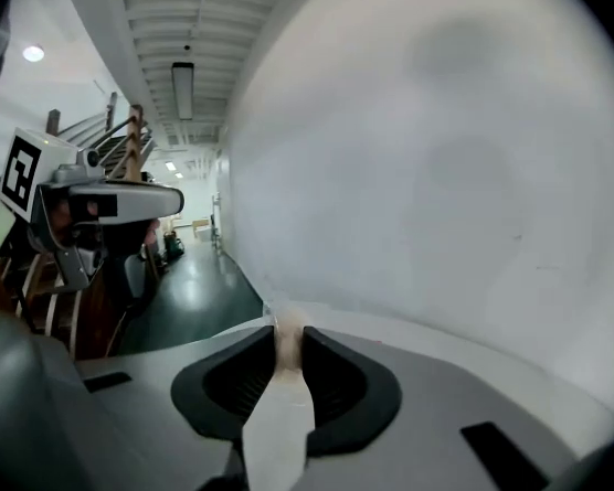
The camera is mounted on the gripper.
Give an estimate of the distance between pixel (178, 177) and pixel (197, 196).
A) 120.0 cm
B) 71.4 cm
B)
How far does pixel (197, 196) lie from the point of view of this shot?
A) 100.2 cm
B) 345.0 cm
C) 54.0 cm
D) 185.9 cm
B)
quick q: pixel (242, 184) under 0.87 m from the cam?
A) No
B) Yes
A)
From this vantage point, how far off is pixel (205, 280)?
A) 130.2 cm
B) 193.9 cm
B)
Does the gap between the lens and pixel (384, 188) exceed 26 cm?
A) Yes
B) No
A)
